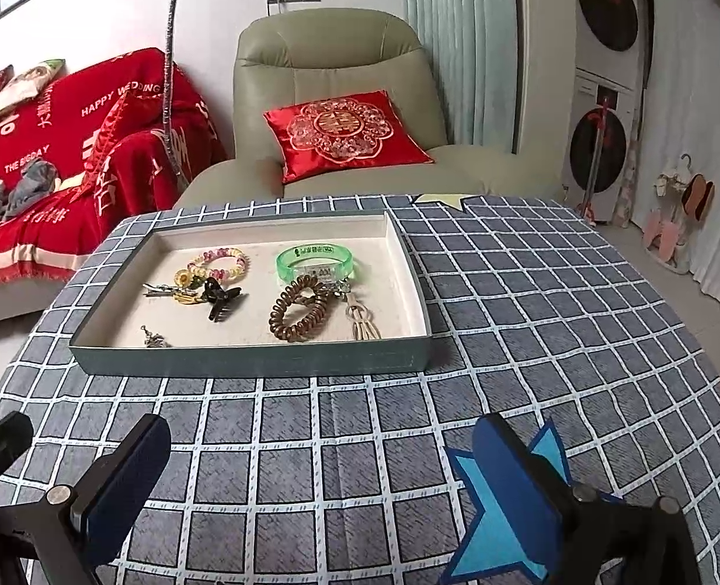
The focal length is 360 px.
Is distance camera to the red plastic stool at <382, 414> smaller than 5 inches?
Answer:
Not found
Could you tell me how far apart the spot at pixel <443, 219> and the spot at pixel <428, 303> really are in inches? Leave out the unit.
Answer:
7.6
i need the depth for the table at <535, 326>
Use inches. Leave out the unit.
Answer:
11.9
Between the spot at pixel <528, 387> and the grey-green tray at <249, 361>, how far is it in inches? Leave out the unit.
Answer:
8.2
